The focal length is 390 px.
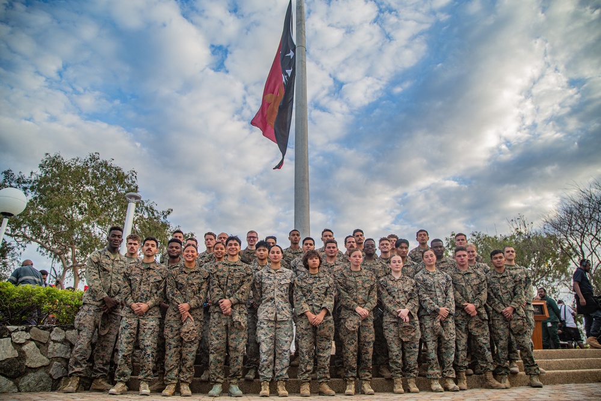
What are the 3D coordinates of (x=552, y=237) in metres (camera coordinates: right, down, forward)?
(14.05, 2.05, 21.52)

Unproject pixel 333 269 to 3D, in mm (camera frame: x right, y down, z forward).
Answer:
(557, 1154, 6430)

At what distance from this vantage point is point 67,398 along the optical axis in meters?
4.54

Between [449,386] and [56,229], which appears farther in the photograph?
[56,229]

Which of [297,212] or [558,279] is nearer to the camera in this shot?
[297,212]

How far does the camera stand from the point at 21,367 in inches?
218

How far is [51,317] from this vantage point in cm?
630

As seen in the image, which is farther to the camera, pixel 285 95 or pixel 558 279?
pixel 558 279

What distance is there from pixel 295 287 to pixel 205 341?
5.52ft

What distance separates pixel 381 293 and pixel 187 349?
3.05 m

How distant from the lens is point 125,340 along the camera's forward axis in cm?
531

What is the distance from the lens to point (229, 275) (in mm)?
5742

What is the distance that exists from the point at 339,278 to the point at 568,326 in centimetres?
854

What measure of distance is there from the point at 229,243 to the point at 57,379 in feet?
10.4

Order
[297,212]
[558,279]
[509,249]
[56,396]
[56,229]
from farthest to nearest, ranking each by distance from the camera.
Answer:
[558,279] > [56,229] > [297,212] > [509,249] > [56,396]

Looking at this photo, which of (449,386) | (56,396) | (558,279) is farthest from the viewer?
(558,279)

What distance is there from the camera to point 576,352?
8352 millimetres

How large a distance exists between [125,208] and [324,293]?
17.4 m

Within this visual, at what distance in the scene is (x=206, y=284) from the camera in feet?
18.9

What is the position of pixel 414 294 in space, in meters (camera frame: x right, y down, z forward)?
(1.82, 1.50, 6.11)

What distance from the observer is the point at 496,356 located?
6.31 m

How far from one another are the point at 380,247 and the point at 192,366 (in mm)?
3845

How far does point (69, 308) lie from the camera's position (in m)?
6.32
